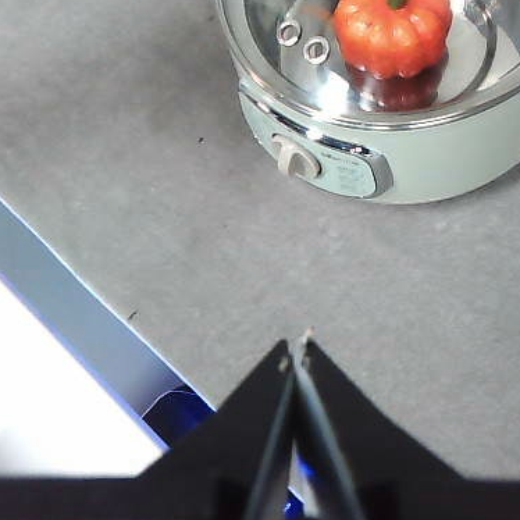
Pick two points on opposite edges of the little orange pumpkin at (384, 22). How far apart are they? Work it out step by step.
Actual size: about 7.8 cm
Opposite edges: (334, 24), (451, 20)
Apparent size = sqrt((451 - 334)^2 + (24 - 20)^2) = 117 px
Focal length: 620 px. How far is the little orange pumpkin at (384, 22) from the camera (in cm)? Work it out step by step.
Depth = focal length * actual size / apparent size = 620 * 7.8 / 117 = 41.3 cm
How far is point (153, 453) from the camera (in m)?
0.46
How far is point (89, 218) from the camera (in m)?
0.53
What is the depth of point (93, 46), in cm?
59.3
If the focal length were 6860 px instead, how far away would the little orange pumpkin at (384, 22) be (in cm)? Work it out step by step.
Depth = focal length * actual size / apparent size = 6860 * 7.8 / 117 = 457.3 cm
